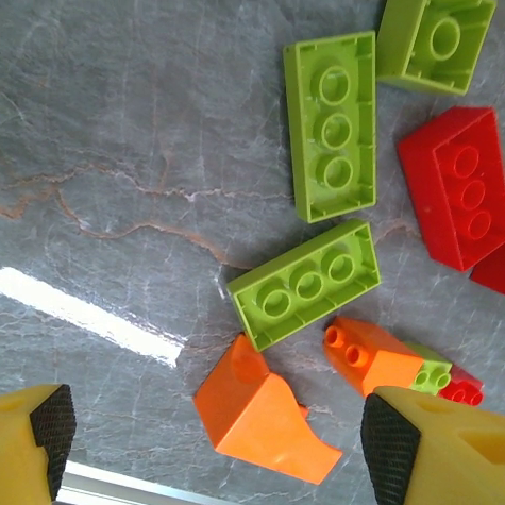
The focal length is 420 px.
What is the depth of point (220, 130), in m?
0.152
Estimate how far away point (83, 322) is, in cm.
15.9
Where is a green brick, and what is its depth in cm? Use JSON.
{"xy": [330, 79], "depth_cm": 15.0}
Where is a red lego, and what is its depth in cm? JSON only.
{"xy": [450, 158], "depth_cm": 16.5}
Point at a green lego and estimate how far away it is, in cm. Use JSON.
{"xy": [432, 34], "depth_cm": 14.3}
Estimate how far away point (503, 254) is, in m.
0.210
